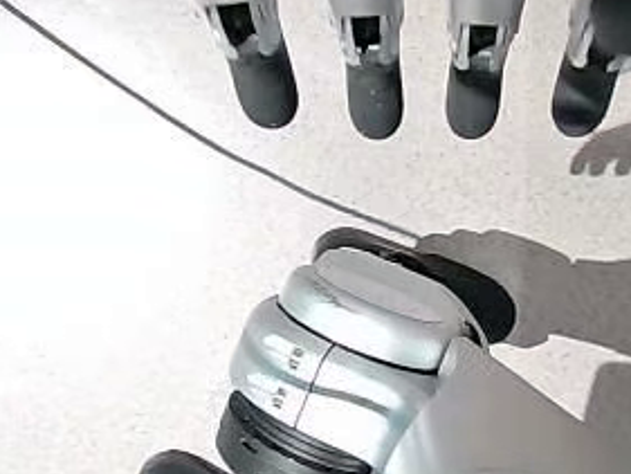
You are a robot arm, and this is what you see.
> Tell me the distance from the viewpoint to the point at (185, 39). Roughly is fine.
Somewhere near 24 inches.
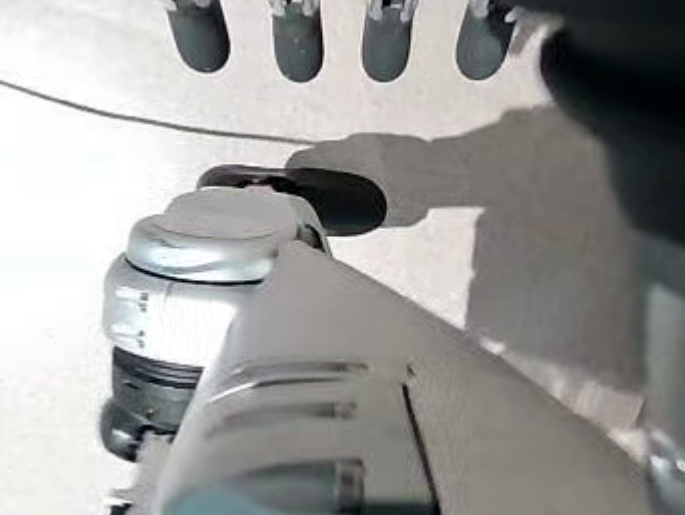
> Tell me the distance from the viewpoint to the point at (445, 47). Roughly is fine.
Somewhere near 24 inches.
